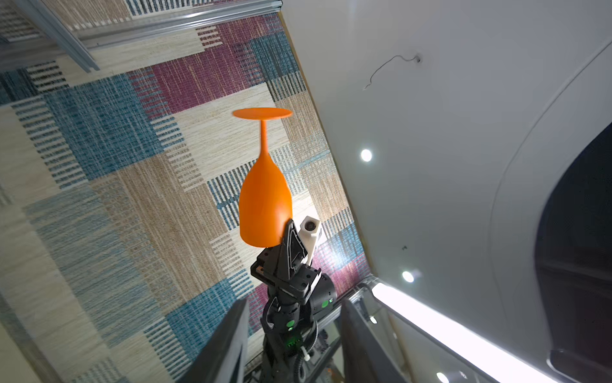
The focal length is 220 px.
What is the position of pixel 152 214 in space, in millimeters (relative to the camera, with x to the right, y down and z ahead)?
(-435, 60, 588)

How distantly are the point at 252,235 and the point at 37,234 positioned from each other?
61.5 centimetres

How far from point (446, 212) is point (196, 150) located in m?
1.920

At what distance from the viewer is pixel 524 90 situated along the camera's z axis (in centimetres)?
115.4

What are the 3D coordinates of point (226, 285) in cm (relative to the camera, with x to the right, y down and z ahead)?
(-25.6, 27.9, 68.2)

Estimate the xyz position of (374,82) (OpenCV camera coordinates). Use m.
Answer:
(0.577, -0.872, 1.868)

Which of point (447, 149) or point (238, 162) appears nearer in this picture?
point (238, 162)

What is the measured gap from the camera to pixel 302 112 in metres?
0.756

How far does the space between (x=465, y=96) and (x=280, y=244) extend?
5.183ft

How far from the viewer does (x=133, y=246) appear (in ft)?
1.879

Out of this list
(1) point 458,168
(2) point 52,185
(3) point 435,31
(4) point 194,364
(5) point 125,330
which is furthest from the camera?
(1) point 458,168

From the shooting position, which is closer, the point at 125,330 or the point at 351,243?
the point at 125,330

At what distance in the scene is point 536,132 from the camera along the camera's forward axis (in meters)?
1.189

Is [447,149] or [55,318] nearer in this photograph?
[55,318]

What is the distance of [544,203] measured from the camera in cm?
130.0

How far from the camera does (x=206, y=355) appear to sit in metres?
0.063

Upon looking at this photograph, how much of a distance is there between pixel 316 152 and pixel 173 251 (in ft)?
1.777

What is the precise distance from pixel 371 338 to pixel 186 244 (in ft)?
2.219

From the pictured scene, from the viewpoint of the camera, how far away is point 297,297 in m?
0.316

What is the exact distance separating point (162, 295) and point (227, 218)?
0.872 ft

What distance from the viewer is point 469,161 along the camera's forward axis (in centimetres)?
151.4

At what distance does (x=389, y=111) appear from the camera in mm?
1875

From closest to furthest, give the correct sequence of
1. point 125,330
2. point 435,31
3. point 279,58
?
point 125,330
point 279,58
point 435,31
